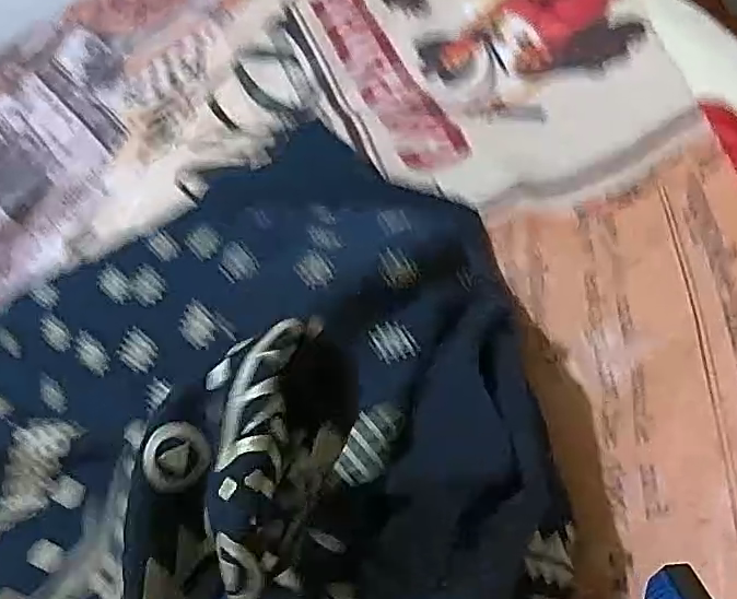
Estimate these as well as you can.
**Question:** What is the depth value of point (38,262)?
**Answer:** 494 mm.

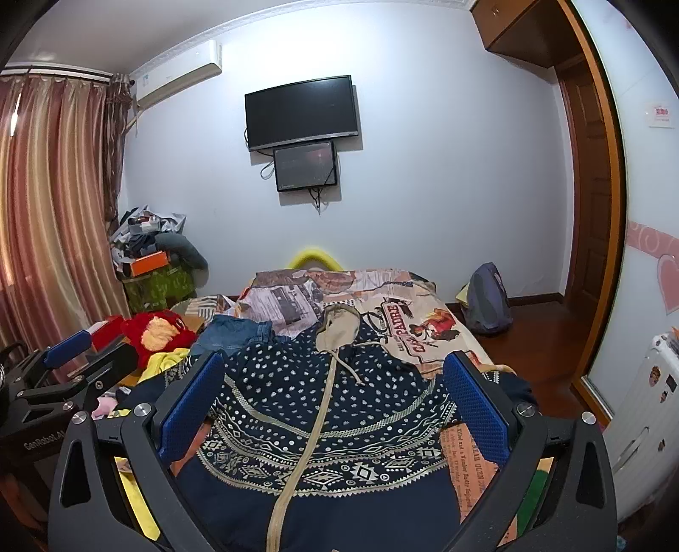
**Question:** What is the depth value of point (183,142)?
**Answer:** 1603 mm.

